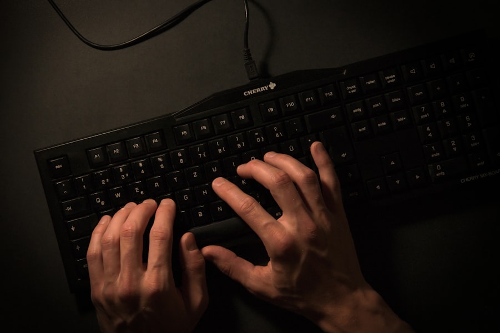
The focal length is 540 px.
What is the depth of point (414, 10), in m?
0.563
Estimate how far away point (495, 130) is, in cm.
50.7
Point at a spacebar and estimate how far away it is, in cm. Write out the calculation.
Pixel: (223, 233)
Opposite edges: (189, 231), (253, 231)
Size in the image = 253 − 189 = 64 px
Physical size ≈ 6.0 cm
Distance = focal length × physical size ÷ size in the image = 540 × 6.0 ÷ 64 = 50.6 cm
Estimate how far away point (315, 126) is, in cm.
50.9
